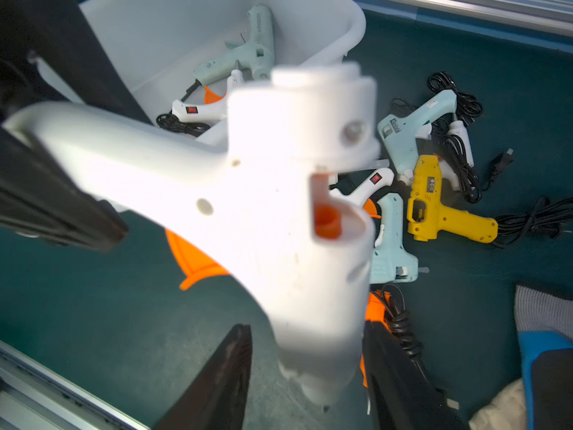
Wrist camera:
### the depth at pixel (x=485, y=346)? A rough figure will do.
~12 inches

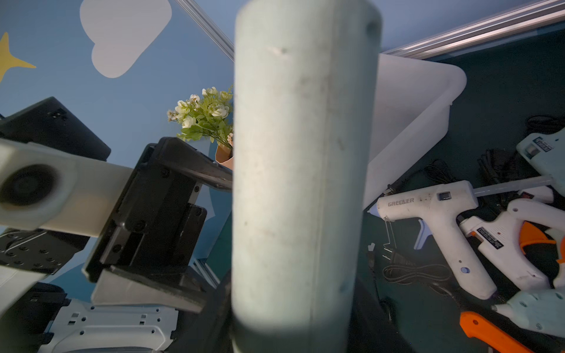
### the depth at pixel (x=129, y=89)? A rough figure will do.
~24 inches

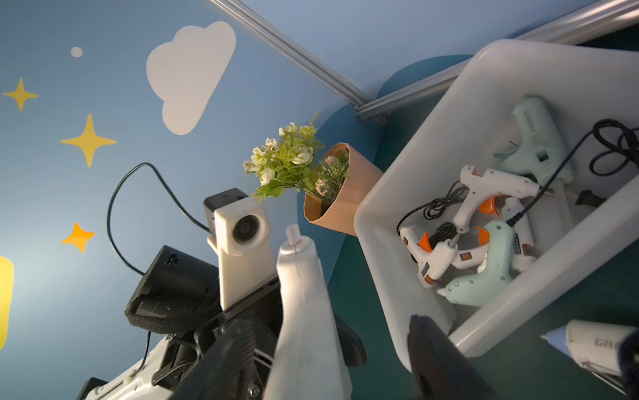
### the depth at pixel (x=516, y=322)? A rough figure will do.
~13 inches

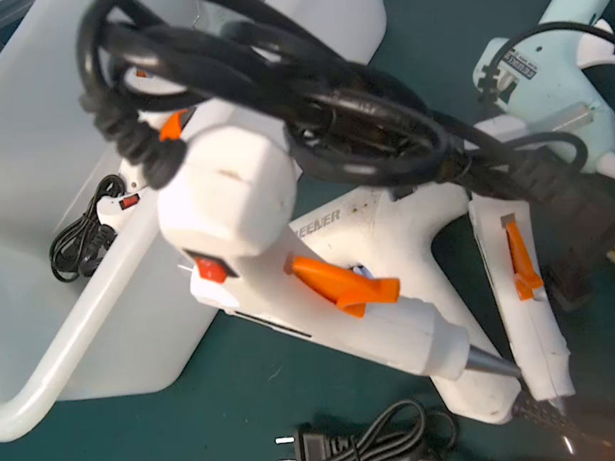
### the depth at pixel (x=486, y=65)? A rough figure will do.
~12 inches

